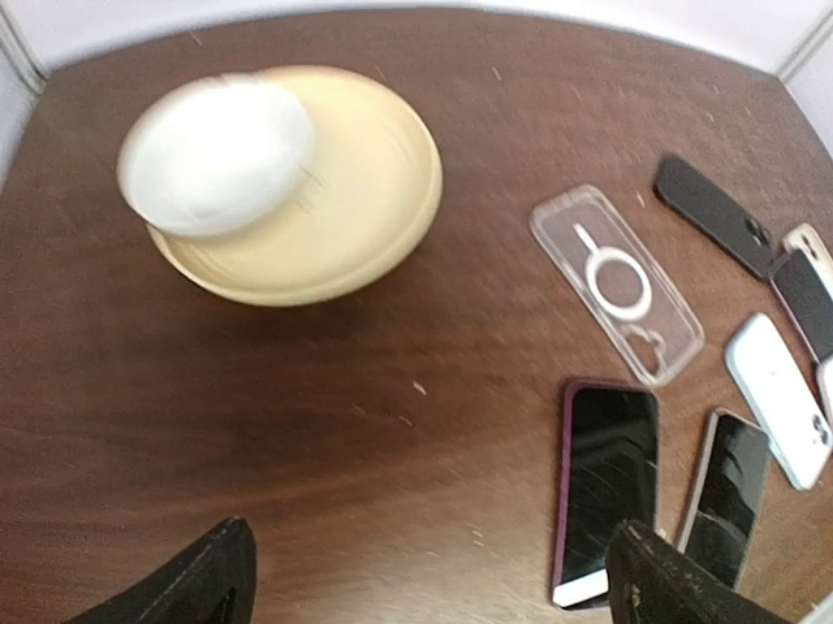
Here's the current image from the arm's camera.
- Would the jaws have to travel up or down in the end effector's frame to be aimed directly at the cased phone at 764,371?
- It's down in the gripper's frame.
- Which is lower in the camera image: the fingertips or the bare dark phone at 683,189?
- The fingertips are lower in the camera image.
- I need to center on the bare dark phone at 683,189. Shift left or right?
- Right, as far as I can tell.
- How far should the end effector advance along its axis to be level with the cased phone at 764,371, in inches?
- 7.4 in.
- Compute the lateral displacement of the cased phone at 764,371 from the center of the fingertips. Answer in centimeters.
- Something like 27.6 cm right.
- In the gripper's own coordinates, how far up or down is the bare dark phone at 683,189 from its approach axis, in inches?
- Go 2.3 in up.
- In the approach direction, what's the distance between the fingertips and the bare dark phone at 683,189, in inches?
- 12.1 in along the approach axis.
